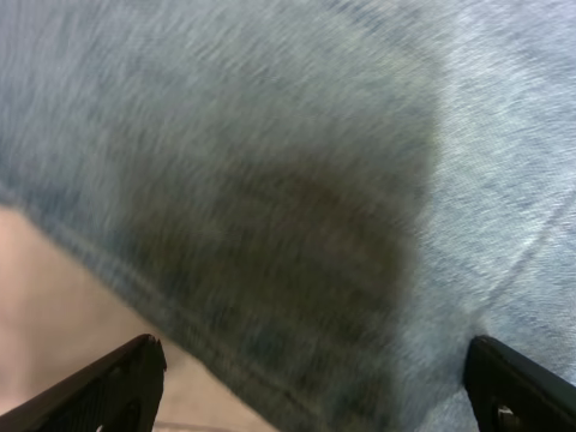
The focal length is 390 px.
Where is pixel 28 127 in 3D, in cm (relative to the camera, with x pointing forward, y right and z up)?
(9.8, -6.3, 2.1)

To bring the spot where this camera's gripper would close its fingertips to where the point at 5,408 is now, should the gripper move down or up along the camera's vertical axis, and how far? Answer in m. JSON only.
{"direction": "down", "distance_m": 0.020}

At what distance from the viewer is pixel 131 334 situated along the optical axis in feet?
0.352

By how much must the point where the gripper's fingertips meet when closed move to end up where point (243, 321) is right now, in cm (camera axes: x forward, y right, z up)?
(0.2, -1.7, 0.9)

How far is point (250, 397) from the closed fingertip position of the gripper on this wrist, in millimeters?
21

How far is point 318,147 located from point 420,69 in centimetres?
2.8

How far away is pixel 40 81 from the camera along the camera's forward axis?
9.5 centimetres

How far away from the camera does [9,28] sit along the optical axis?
9.2cm

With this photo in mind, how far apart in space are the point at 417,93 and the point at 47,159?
0.292 ft

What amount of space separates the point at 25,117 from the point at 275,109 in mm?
62

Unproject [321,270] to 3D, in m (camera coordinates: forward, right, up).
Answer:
(0.089, 0.008, -0.012)

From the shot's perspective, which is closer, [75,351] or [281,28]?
[281,28]

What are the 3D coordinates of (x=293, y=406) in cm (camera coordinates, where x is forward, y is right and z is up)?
(10.0, 0.2, -4.9)

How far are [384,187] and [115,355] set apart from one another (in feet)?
0.215

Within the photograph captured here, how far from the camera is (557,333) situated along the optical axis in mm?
89

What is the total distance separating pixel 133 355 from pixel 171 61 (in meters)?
0.064

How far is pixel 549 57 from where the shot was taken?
0.078m

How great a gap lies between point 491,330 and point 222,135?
0.078 meters

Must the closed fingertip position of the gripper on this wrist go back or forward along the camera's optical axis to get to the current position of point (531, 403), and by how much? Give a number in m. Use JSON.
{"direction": "back", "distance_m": 0.029}

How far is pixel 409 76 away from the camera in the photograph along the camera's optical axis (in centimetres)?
8.2

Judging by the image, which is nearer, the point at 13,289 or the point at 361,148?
the point at 361,148

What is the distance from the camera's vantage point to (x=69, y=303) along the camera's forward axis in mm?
109

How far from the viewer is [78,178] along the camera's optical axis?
0.320ft

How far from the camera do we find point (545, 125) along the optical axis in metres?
0.081

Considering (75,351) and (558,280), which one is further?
(75,351)
